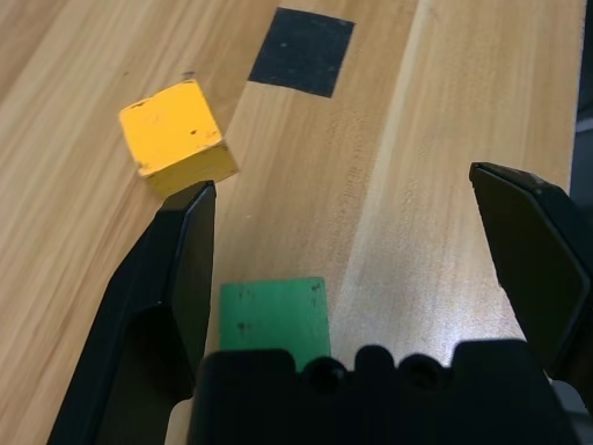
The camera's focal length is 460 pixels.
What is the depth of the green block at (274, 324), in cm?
16.6
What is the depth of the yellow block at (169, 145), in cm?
20.4
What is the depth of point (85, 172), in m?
0.245
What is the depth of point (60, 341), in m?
0.211
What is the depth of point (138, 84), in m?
0.266
